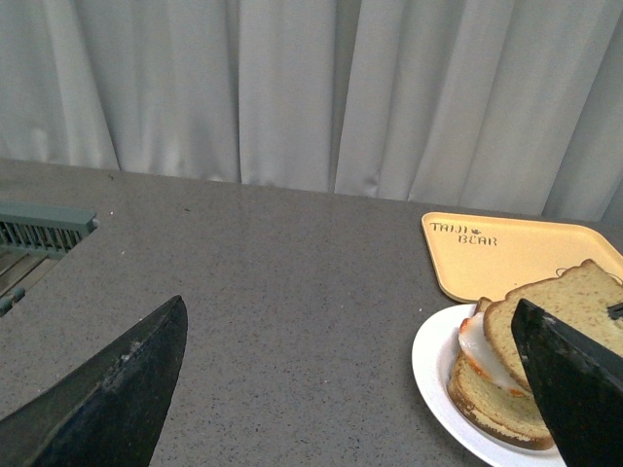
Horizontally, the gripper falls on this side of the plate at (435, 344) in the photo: left
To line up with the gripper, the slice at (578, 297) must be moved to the left in this image.
